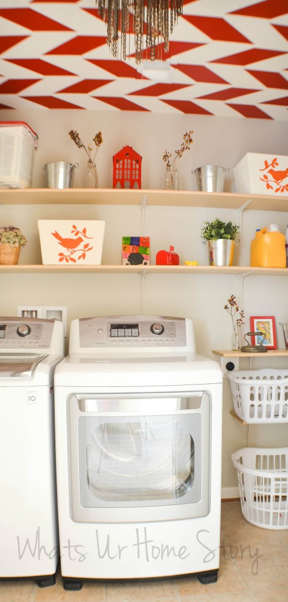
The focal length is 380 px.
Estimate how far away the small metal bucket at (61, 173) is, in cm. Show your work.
Edge pixels: (44, 166), (78, 166)
Physical size ≈ 19.9 cm
Apparent size = 78 - 44 = 34 px
Depth = focal length · physical size / apparent size = 380 · 19.9 / 34 = 222.4 cm
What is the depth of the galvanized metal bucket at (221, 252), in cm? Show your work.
Edge pixels: (207, 248), (234, 248)
Physical size ≈ 16.1 cm
Apparent size = 234 - 207 = 27 px
Depth = focal length · physical size / apparent size = 380 · 16.1 / 27 = 226.6 cm
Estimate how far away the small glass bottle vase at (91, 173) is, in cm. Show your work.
Edge pixels: (91, 161), (91, 189)
Physical size ≈ 17.0 cm
Apparent size = 189 - 161 = 28 px
Depth = focal length · physical size / apparent size = 380 · 17.0 / 28 = 230.7 cm
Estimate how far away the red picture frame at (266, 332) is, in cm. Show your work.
Edge pixels: (268, 316), (268, 350)
Physical size ≈ 22.5 cm
Apparent size = 350 - 316 = 34 px
Depth = focal length · physical size / apparent size = 380 · 22.5 / 34 = 251.5 cm
